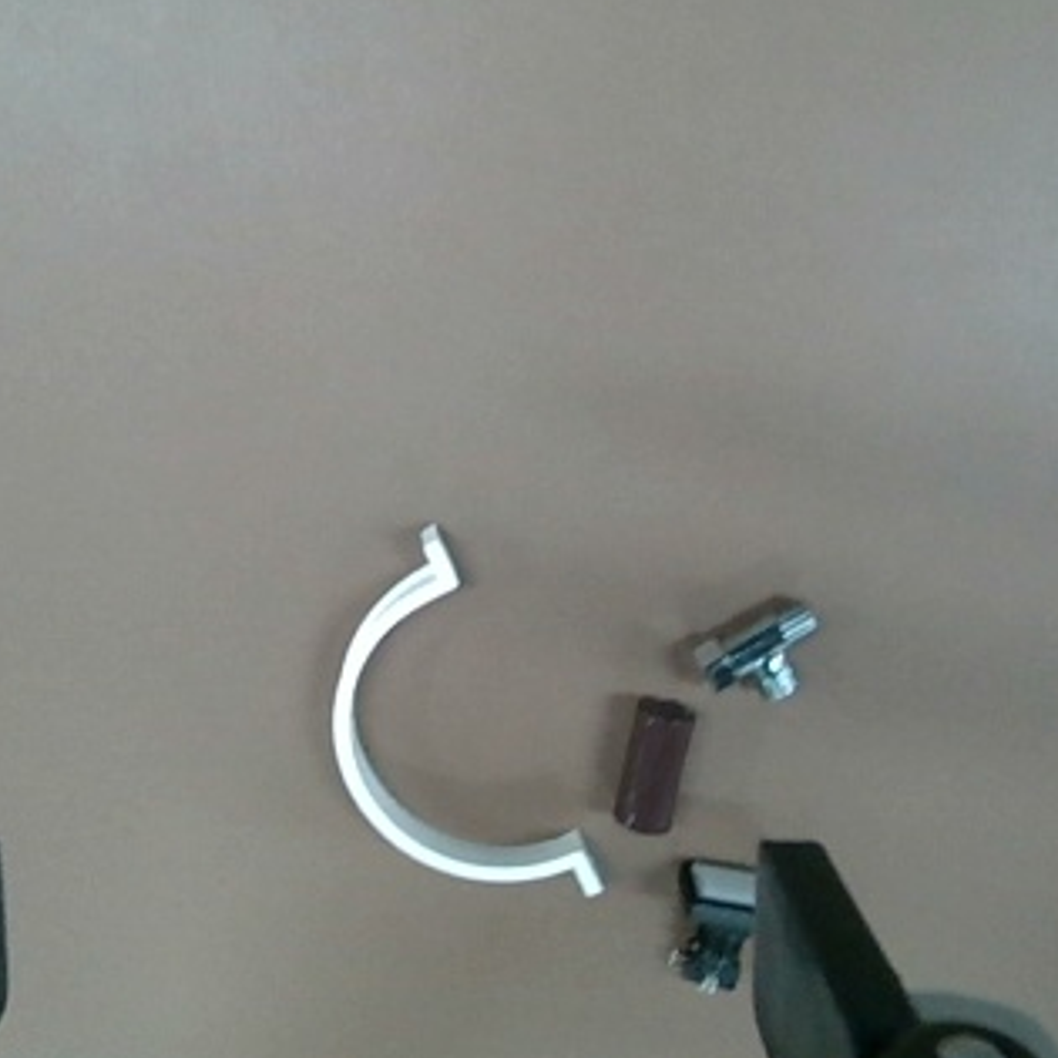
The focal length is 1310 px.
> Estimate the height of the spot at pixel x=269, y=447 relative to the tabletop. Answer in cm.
0.0 centimeters
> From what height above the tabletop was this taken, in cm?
61.4 centimeters
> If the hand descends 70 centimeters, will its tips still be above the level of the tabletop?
No
